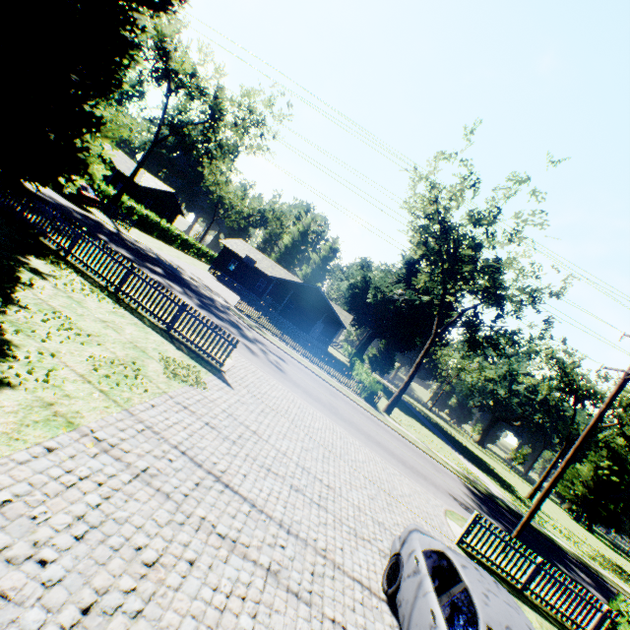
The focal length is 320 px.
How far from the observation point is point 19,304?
7148 mm

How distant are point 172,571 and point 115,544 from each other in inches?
30.6

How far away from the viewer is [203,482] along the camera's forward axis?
5707 mm

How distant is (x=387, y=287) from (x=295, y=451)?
156 feet

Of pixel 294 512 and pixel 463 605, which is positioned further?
pixel 294 512

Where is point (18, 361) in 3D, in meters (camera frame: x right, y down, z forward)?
(-5.20, 0.82, 5.52)

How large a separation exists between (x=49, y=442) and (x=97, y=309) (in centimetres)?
616

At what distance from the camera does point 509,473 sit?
59781mm

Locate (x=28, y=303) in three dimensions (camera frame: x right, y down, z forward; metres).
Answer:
(-6.76, -0.27, 7.42)

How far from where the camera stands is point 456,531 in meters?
11.6

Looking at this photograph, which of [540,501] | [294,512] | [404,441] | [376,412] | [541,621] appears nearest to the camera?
[294,512]

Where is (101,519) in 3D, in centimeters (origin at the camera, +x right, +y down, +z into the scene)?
(-269, 258, 398)

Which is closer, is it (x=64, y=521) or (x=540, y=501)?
(x=64, y=521)

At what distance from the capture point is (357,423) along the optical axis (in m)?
17.7

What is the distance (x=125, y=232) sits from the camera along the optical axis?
2702cm

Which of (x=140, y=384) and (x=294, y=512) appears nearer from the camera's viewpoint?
(x=294, y=512)

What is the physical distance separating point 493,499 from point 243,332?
21.5m

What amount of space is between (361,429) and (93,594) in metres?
14.9

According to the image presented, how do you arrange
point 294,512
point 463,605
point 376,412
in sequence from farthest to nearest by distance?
1. point 376,412
2. point 294,512
3. point 463,605

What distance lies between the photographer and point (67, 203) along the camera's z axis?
22.8 m

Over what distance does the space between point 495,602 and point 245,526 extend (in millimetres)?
4065

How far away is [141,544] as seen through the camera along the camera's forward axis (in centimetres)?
400

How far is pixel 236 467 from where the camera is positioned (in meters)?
6.79
